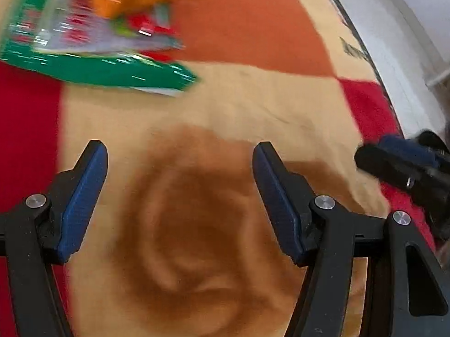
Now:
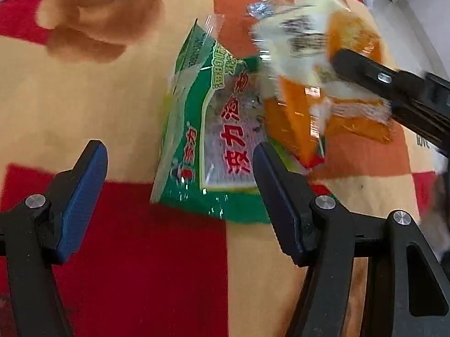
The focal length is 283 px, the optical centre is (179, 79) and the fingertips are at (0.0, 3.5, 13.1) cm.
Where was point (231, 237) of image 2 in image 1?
[68, 95]
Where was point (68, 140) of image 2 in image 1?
out of view
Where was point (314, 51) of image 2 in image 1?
out of view
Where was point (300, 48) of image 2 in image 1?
out of view
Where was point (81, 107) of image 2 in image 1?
out of view
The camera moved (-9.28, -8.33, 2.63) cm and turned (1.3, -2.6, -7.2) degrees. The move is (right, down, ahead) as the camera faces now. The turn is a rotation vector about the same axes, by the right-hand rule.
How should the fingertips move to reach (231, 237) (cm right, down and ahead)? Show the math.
Match in image 1: (68, 95)
Lens distortion: too large to triangulate
Depth ≈ 14.5 cm
Right of the camera ≈ 3.0 cm
Down from the camera ≈ 9.3 cm
Offset = (right, down, depth) - fingertips = (3.0, 9.3, 14.5) - (0.0, 3.5, 13.1) = (3.0, 5.8, 1.4) cm
Would closing now pinch that exact spot? no
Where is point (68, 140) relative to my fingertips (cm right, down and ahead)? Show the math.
Match in image 1: out of view, so can't triangulate
Depth ≈ 14.8 cm
Right of the camera ≈ -6.2 cm
Down from the camera ≈ 3.5 cm
Offset = (right, down, depth) - fingertips = (-6.2, 3.5, 14.8) - (0.0, 3.5, 13.1) = (-6.2, 0.0, 1.7) cm
Would closing now pinch that exact spot? no
